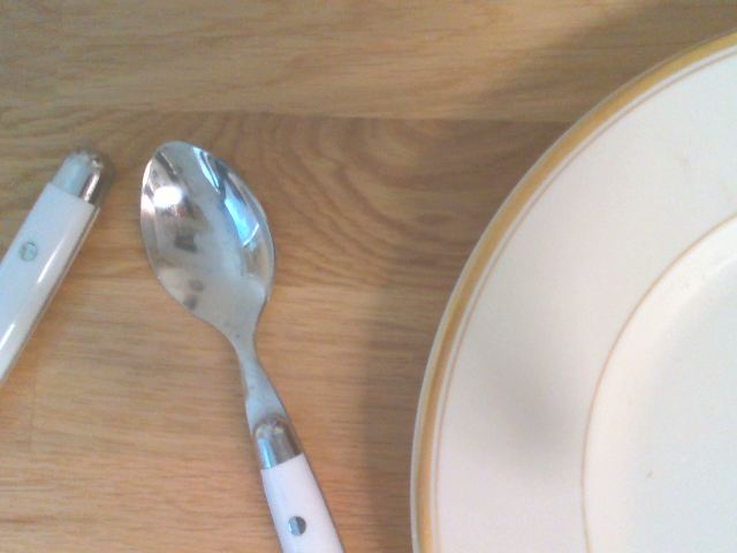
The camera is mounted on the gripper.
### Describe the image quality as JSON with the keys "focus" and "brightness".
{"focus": "slightly soft", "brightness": "bright"}

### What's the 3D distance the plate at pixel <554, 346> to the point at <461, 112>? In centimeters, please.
7.8

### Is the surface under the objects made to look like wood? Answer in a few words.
Yes, it has wood grain.

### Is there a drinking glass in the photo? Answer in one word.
No

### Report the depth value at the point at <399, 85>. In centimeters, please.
21.3

